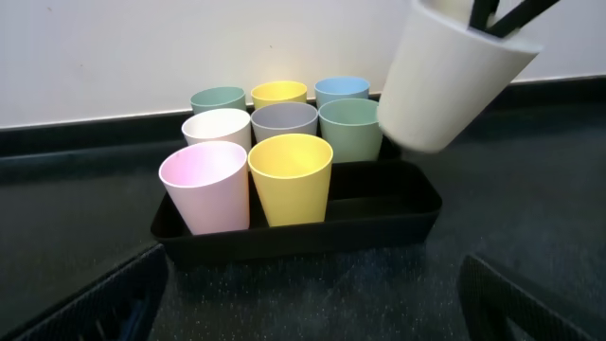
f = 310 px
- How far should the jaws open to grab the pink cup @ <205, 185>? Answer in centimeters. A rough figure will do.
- About 7 centimeters across.
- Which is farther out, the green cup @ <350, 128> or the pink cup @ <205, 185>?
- The green cup sits farther back.
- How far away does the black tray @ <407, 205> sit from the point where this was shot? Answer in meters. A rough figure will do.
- Roughly 0.35 meters from the viewpoint.
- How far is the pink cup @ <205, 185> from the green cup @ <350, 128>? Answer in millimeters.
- Approximately 178 millimeters.
